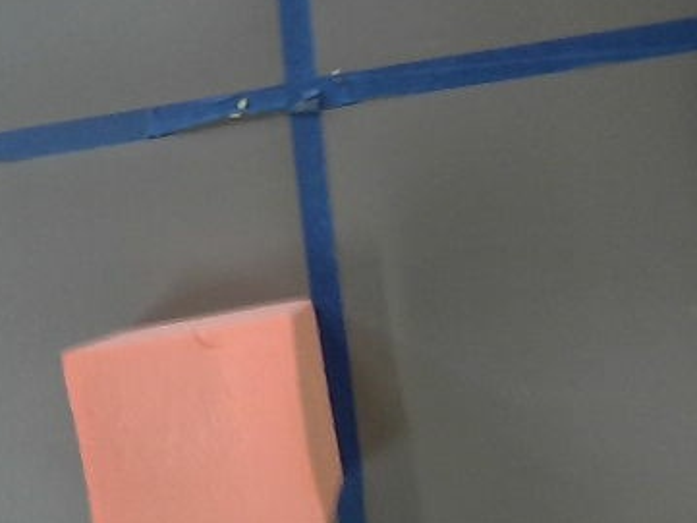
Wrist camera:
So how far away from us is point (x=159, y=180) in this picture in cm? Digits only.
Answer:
28.6
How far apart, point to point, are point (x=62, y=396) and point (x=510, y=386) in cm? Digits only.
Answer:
14.5
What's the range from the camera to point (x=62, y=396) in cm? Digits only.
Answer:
28.9
